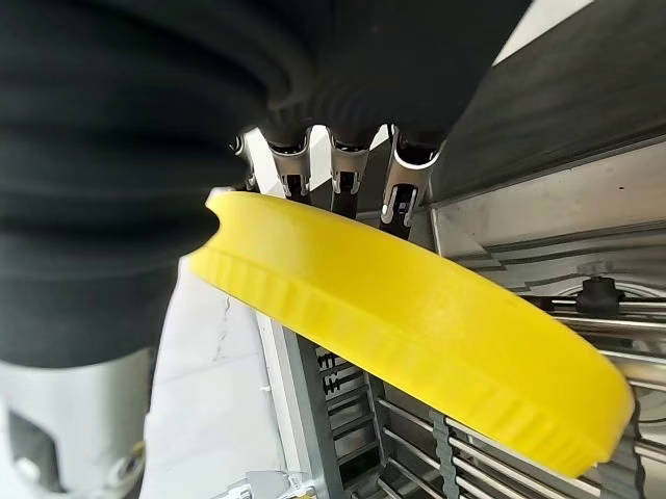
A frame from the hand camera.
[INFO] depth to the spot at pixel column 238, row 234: 115 mm
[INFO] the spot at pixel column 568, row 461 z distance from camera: 105 mm
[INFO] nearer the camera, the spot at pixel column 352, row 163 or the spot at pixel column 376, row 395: The spot at pixel column 352, row 163
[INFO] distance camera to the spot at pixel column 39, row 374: 56 mm
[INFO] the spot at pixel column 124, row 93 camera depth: 41 mm
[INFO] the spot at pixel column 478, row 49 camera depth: 64 mm
